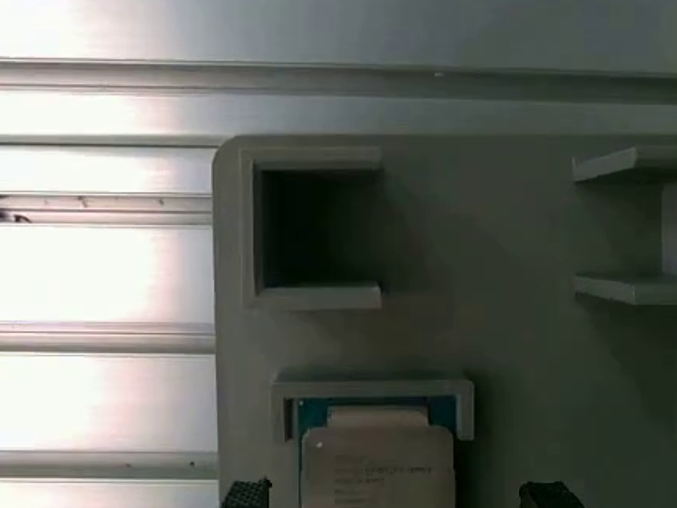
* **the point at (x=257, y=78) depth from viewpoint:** 0.192 metres
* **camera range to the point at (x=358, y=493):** 0.173 metres
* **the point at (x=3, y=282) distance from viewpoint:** 0.194 metres
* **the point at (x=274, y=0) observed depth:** 0.189 metres
